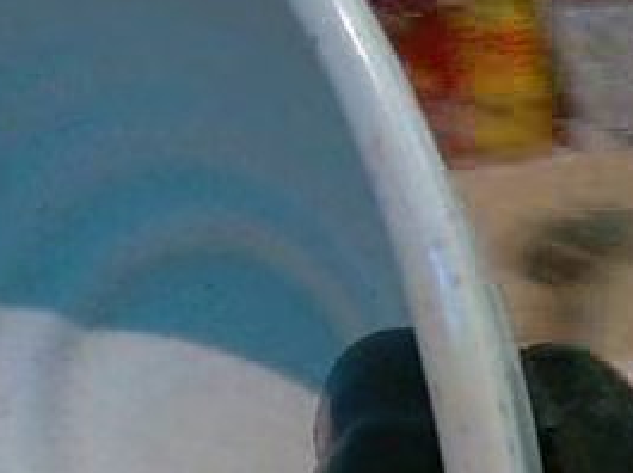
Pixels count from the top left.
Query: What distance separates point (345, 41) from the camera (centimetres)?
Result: approximately 6 cm
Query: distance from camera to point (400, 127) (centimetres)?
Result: approximately 6 cm
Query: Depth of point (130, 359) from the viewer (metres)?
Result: approximately 0.14 m
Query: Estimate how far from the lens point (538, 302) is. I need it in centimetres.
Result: approximately 42 cm
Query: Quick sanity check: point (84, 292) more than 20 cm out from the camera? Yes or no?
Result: no
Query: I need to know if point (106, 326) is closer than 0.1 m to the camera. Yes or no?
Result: no
